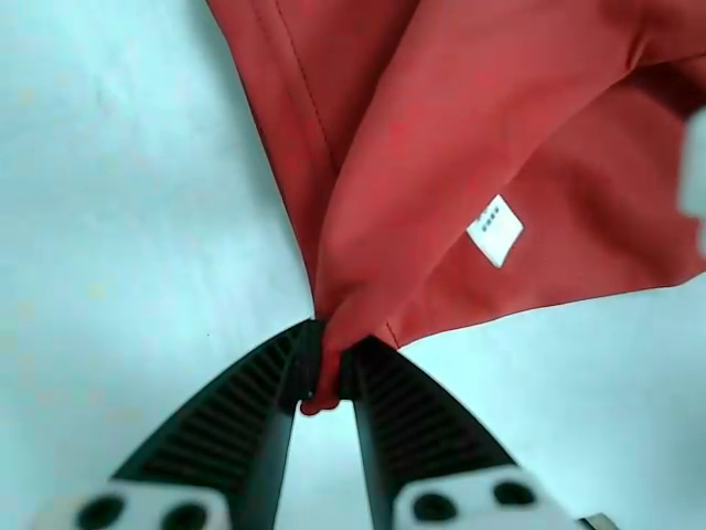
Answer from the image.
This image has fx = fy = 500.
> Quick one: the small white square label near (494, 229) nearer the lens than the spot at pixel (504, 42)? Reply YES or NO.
NO
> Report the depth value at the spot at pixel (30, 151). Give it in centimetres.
17.1 centimetres
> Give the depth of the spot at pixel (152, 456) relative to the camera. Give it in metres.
0.086 metres
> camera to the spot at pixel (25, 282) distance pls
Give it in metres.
0.187 metres
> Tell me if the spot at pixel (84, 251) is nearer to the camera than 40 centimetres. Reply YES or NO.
YES
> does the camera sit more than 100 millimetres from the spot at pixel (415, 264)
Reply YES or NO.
YES
